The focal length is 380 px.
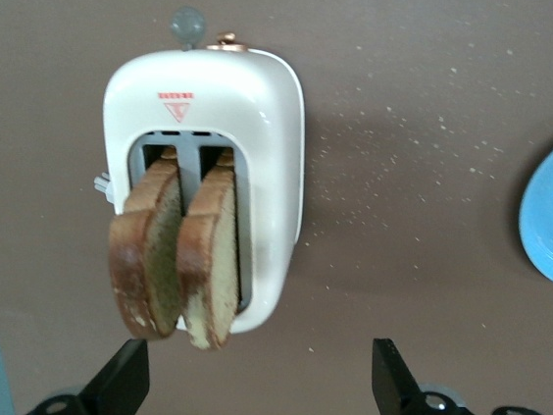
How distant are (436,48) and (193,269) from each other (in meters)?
0.31

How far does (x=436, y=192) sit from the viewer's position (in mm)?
407

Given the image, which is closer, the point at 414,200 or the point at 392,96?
the point at 392,96

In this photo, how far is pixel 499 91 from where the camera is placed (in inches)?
14.26

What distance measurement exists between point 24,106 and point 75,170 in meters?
0.09

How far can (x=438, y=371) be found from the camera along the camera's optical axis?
49.2 centimetres

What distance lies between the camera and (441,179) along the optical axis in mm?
401

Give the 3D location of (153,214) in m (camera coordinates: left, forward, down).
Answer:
(0.074, 0.229, 0.004)

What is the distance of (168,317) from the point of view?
256mm

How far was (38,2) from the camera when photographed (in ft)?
1.30

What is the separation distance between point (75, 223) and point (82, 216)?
1.6 centimetres

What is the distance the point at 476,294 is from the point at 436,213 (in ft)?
0.39

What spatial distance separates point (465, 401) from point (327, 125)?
1.365ft

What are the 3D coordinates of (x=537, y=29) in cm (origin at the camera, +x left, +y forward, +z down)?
(-24.1, 33.9, -16.4)

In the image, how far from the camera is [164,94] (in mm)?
246

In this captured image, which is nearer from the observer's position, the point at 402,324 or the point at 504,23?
the point at 504,23

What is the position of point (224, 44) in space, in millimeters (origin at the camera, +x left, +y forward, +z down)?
(47, 338, -146)

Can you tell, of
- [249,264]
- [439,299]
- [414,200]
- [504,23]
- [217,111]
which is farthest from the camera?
[439,299]

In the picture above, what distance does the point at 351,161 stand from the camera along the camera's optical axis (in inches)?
16.09

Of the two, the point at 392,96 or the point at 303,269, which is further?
the point at 303,269

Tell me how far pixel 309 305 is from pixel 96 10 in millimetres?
410

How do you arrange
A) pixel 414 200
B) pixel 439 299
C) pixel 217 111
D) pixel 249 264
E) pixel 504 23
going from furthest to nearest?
pixel 439 299 → pixel 414 200 → pixel 504 23 → pixel 249 264 → pixel 217 111

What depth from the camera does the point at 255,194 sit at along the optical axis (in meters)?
0.26
